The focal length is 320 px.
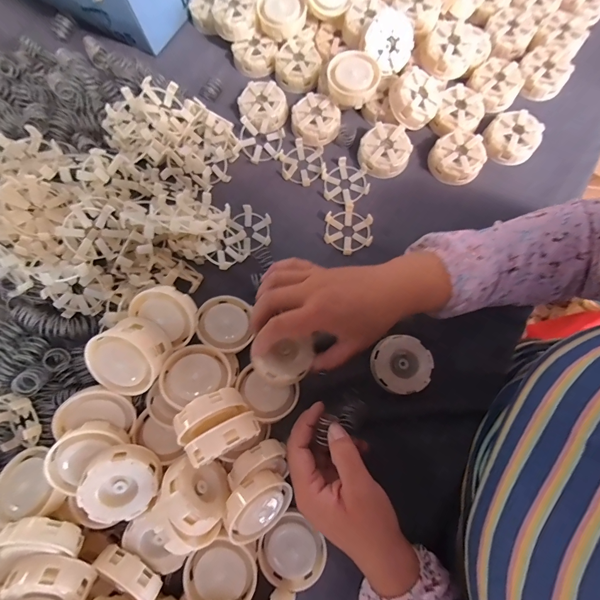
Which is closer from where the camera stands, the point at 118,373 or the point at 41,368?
the point at 118,373

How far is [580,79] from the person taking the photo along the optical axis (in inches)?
17.99

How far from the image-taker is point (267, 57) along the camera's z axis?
45.6cm

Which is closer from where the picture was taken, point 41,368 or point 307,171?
point 41,368

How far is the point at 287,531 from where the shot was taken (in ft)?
1.069

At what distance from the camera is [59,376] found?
0.352 m

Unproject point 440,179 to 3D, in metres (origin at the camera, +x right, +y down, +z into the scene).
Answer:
(0.188, -0.161, 0.425)

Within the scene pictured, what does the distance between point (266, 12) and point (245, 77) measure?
3.20 inches

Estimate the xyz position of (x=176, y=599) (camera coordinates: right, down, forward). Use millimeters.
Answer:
(-123, 299, 317)

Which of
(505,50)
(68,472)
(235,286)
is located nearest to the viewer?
(68,472)

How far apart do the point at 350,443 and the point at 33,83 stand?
1.890 ft

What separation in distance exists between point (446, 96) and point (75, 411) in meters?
0.573

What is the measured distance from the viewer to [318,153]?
43.7 centimetres

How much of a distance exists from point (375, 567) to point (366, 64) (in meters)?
0.541

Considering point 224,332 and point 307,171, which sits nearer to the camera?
point 224,332

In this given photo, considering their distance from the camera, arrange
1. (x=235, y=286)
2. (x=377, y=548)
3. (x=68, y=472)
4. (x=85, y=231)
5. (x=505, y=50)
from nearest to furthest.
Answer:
(x=377, y=548)
(x=68, y=472)
(x=85, y=231)
(x=235, y=286)
(x=505, y=50)

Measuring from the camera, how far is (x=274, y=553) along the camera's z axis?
0.318 m

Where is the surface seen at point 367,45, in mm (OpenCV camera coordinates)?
(89, -338, 421)

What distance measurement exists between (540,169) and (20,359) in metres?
0.669

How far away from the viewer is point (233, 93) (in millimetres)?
468

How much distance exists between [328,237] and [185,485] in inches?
12.04

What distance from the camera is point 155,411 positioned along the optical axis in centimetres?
32.9

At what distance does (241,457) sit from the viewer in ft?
1.014
